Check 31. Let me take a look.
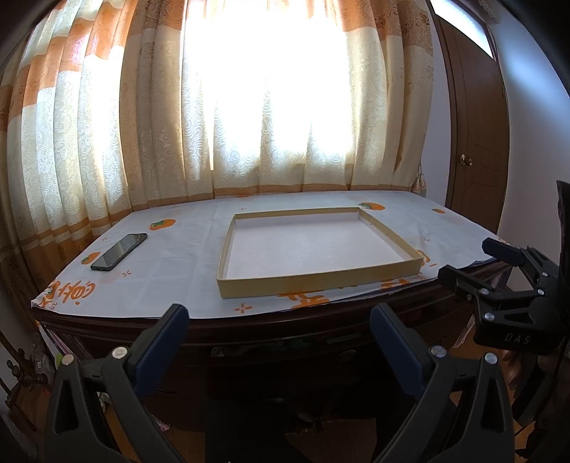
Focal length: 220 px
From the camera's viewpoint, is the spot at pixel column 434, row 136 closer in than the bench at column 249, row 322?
No.
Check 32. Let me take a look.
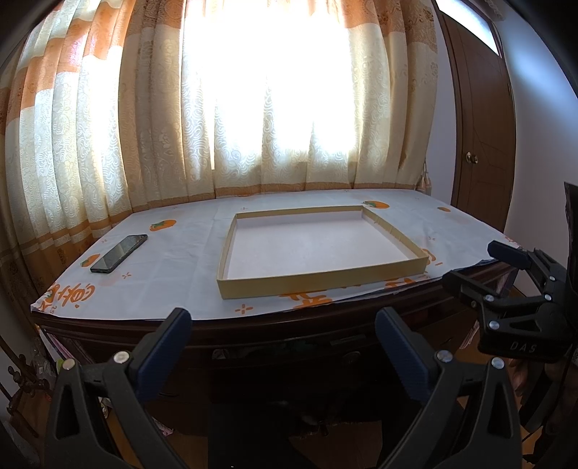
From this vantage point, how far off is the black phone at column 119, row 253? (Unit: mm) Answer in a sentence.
In camera coordinates, the black phone at column 119, row 253 has a depth of 383 mm.
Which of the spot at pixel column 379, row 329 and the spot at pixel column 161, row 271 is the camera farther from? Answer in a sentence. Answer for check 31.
Of the spot at pixel column 379, row 329 and the spot at pixel column 161, row 271, the one farther from the camera is the spot at pixel column 161, row 271.
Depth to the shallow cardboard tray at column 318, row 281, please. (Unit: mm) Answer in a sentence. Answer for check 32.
The shallow cardboard tray at column 318, row 281 is at a depth of 268 mm.
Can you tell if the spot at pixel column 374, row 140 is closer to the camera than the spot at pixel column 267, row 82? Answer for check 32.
No.
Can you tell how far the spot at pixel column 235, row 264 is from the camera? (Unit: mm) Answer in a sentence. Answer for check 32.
The photo places the spot at pixel column 235, row 264 at a depth of 343 mm.
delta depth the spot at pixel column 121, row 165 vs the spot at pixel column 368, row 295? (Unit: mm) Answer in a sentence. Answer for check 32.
The additional distance from the camera to the spot at pixel column 121, row 165, beyond the spot at pixel column 368, row 295, is 325 mm.
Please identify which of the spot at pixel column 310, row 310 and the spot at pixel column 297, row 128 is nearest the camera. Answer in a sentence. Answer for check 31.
Depth-wise, of the spot at pixel column 310, row 310 and the spot at pixel column 297, row 128, the nearer is the spot at pixel column 310, row 310.
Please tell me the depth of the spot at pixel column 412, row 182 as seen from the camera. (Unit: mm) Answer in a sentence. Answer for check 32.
The camera sees the spot at pixel column 412, row 182 at a depth of 795 mm.
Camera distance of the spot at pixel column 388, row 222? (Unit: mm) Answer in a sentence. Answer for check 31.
Relative to the camera, the spot at pixel column 388, row 222 sits at a depth of 481 mm.
